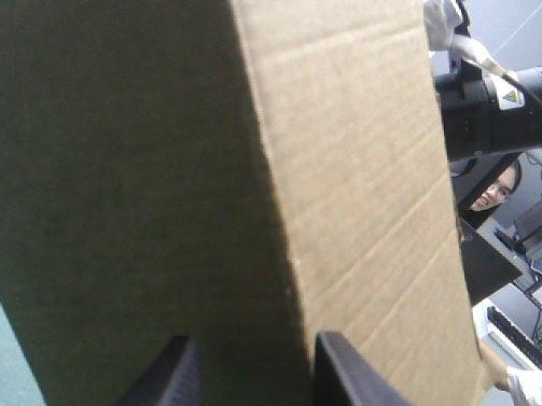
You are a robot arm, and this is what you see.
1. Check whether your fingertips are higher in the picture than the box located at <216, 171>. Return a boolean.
false
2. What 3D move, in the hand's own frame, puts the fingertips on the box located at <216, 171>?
0.9 centimetres to the left / 4.4 centimetres up / 0.8 centimetres forward
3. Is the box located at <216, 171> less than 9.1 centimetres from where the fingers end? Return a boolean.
true
